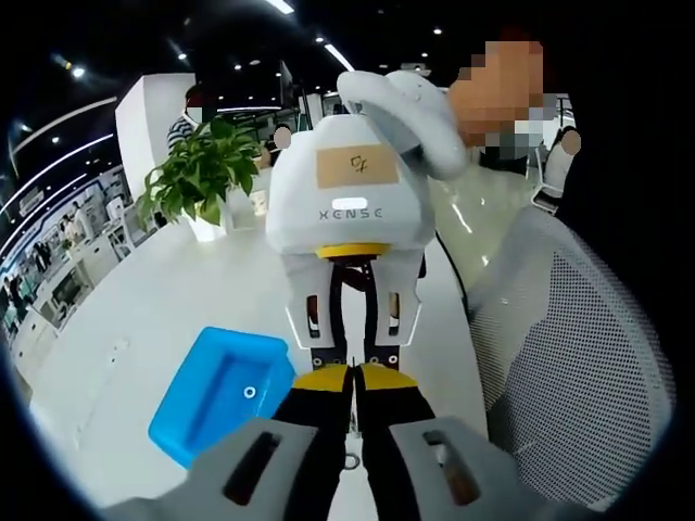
Would the spot at column 265, row 117 be farther from the viewpoint than the spot at column 204, row 241? -> yes
The spot at column 204, row 241 is how far from the spot at column 217, row 159 (inches)? -> 10.3 in
I'd like to know which is nearer the camera: the spot at column 207, row 244 or the spot at column 421, row 91. -> the spot at column 421, row 91
Let me know the depth of the spot at column 542, row 264. (in inches) -> 7.4 in
Who's farther from the camera here, the spot at column 217, row 159 or the spot at column 321, row 132? -> the spot at column 217, row 159
Based on this photo, what's the distance between the spot at column 265, row 117 and the spot at column 207, row 244 (inches)? -> 200.7 in
